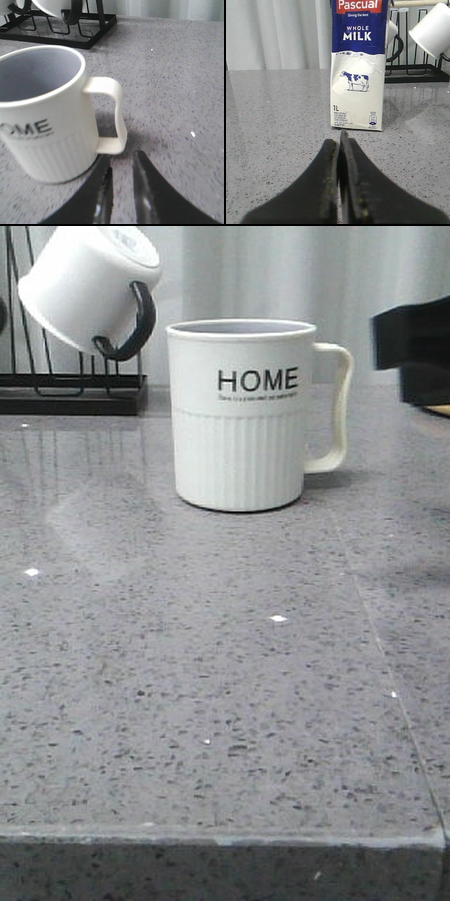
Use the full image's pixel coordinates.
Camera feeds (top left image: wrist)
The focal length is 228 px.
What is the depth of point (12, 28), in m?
0.494
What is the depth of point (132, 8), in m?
0.512
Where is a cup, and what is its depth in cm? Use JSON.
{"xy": [40, 112], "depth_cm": 14.1}
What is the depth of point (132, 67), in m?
0.334
